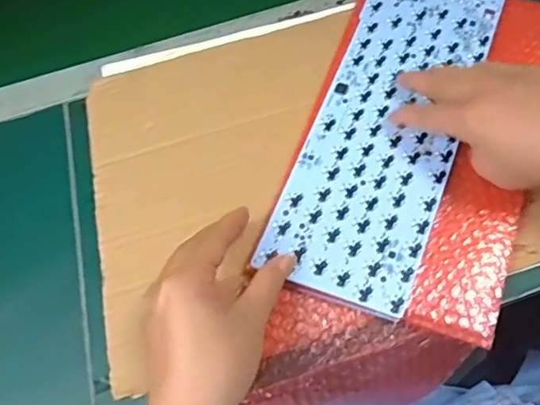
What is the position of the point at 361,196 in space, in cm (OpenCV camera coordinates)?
(7.3, -0.5, 41.6)

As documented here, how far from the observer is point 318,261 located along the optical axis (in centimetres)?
40.5

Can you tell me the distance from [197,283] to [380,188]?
0.15m

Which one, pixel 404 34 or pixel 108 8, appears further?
pixel 108 8

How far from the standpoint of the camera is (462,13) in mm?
454

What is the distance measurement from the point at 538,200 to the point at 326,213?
0.550 ft

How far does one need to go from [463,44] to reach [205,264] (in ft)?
0.93

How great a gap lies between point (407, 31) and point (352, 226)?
0.19 m

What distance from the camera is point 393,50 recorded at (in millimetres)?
456

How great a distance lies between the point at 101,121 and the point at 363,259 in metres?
0.27

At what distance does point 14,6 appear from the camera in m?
0.85

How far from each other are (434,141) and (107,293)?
0.28 metres

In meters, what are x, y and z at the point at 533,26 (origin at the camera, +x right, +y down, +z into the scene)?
(0.233, -0.156, 0.431)

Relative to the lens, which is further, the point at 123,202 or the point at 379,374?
the point at 123,202

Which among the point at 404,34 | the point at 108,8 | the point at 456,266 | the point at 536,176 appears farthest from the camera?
the point at 108,8

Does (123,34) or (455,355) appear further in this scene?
(123,34)

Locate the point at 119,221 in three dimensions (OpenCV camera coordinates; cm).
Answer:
(-11.9, 1.3, 48.2)

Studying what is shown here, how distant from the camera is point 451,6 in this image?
45.9cm

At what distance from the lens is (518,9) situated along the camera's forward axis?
44.2 centimetres

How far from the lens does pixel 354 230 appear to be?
407 mm

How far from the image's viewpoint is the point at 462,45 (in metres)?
0.44

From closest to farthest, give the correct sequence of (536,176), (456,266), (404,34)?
(536,176) < (456,266) < (404,34)

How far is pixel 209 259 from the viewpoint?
374 mm
